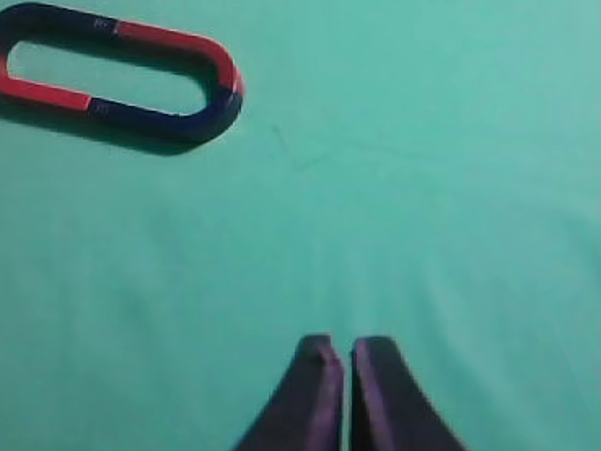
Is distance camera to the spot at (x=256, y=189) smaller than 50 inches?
Yes
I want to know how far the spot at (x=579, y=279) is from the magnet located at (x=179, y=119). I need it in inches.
Roughly 9 inches
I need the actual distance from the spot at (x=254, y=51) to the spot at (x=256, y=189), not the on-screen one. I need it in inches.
Roughly 4 inches
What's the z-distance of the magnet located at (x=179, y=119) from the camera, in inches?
Roughly 18 inches
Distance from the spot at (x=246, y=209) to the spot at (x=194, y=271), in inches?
Roughly 2 inches
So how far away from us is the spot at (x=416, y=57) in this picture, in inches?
Roughly 18 inches
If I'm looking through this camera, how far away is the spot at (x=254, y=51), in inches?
Roughly 19 inches
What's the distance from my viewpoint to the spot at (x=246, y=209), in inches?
Roughly 18 inches
